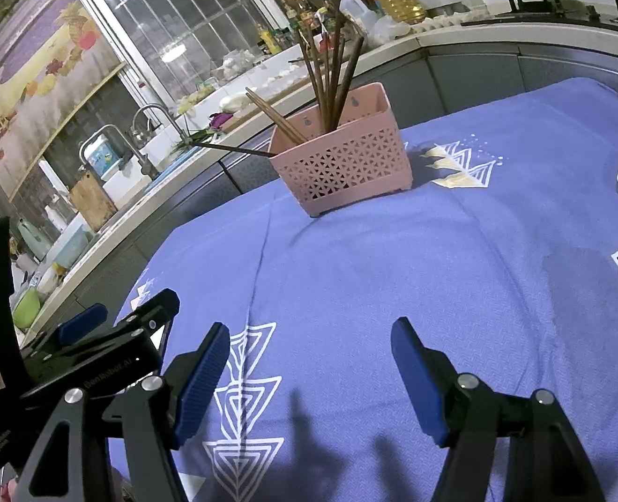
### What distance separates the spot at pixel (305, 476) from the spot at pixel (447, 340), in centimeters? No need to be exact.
~15 cm

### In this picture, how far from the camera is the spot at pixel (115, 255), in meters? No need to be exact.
~0.79 m

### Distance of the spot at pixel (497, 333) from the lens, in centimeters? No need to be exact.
~17 cm

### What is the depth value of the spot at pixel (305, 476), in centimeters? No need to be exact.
~17 cm

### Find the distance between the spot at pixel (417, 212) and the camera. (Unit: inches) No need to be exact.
~12 in

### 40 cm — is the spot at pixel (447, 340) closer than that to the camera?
yes

